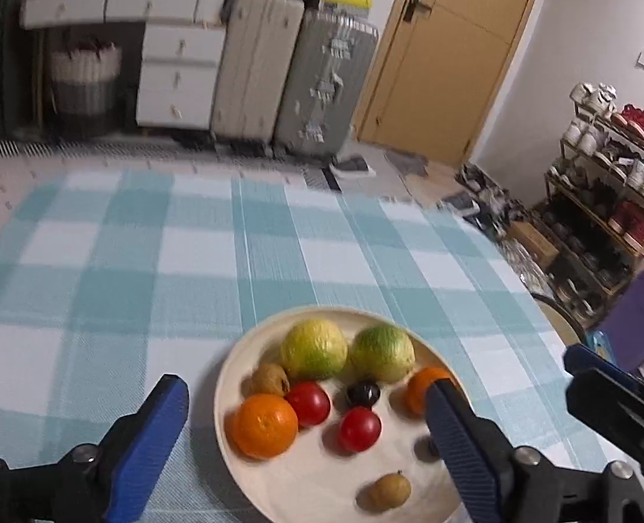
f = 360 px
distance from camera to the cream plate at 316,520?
about 18 cm
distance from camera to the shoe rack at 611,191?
about 126 cm
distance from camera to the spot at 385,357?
about 25 cm
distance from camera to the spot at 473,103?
about 215 cm
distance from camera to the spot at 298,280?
about 36 cm
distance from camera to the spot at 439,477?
about 22 cm
